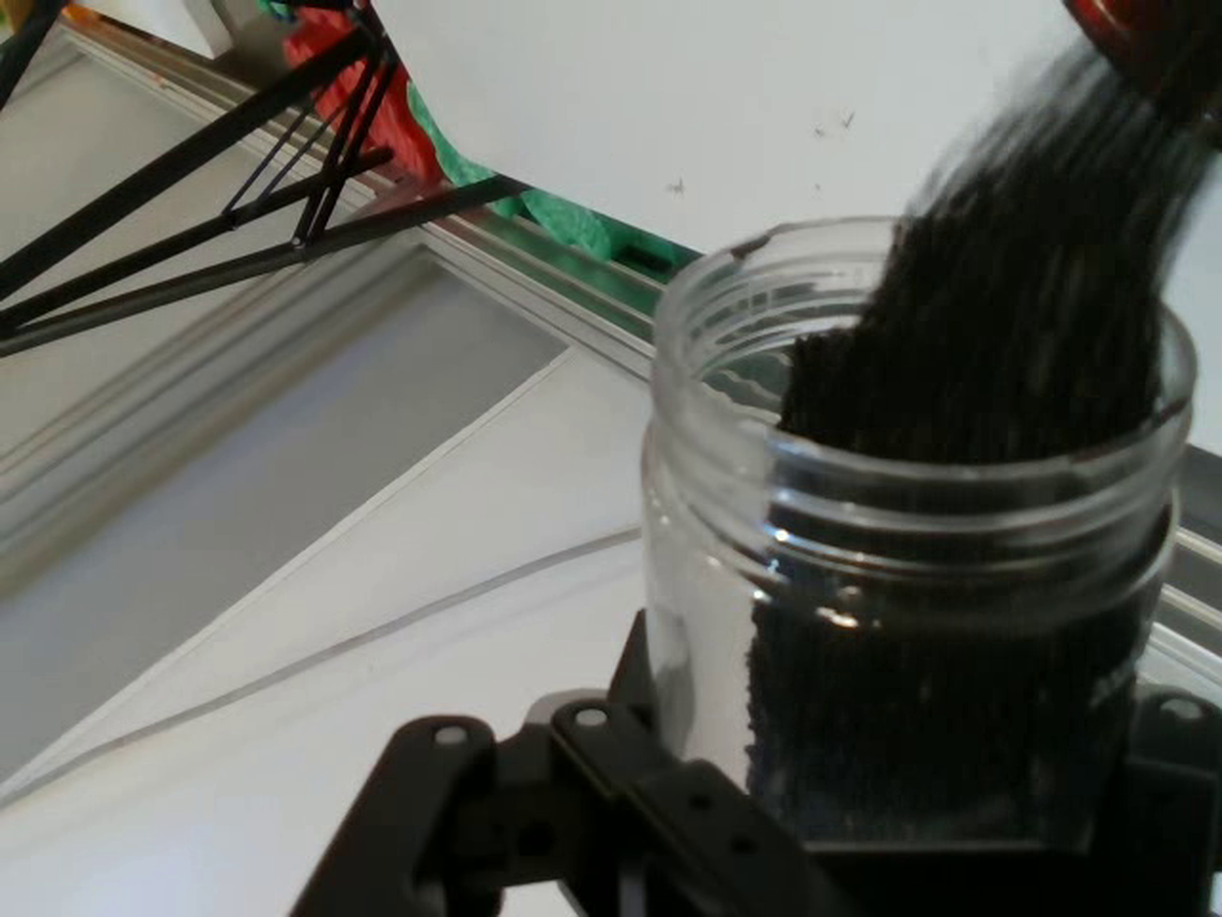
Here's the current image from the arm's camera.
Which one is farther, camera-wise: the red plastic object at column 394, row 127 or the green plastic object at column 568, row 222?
the red plastic object
